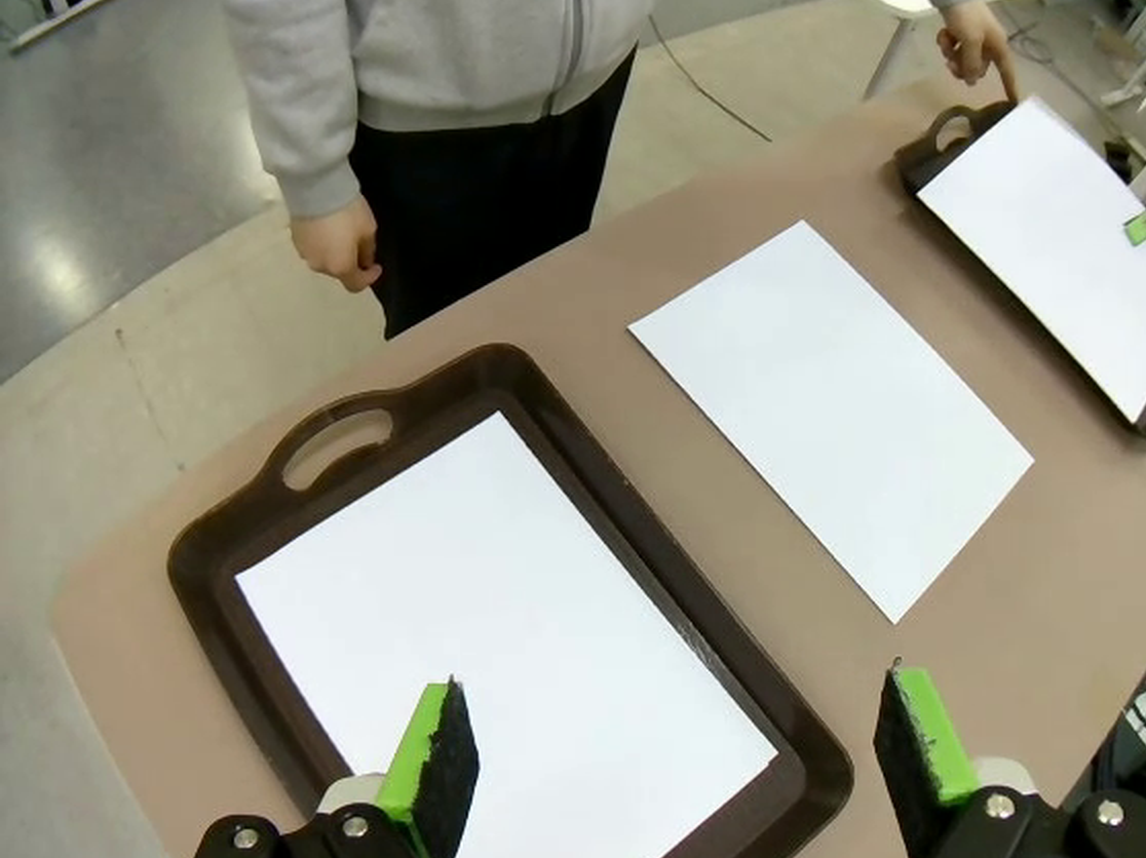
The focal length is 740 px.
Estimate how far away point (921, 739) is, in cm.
11.2
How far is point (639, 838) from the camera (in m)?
0.414
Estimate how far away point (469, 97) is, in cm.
55.8
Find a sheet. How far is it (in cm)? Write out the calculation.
Position in the image: (832, 397)
Endpoints: (721, 273), (965, 543)
Apparent size = sqrt((965 - 721)**2 + (543 - 273)**2) = 364 px
Physical size ~ 29.2 cm
Distance = focal length * physical size / apparent size = 740 * 29.2 / 364 = 59.4 cm
